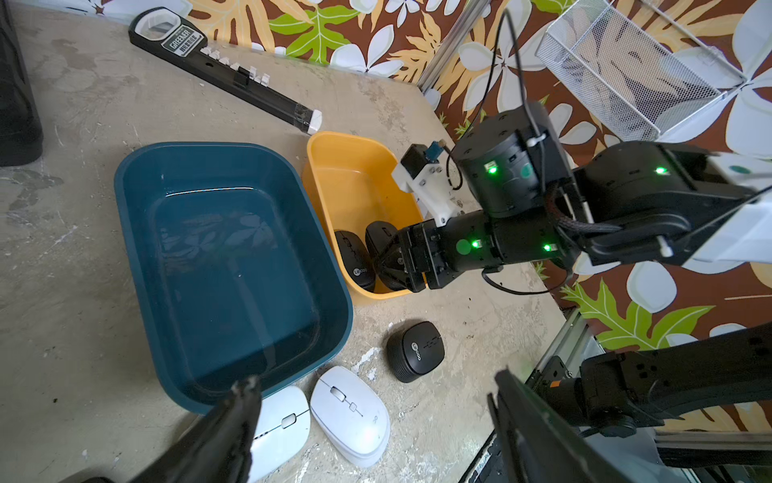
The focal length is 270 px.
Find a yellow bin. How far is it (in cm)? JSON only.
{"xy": [355, 184], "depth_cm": 46.6}
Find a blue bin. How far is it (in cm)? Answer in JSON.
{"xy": [234, 250], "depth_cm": 31.2}
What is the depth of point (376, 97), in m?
0.651
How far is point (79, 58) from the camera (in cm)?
32.6
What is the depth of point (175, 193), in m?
0.303
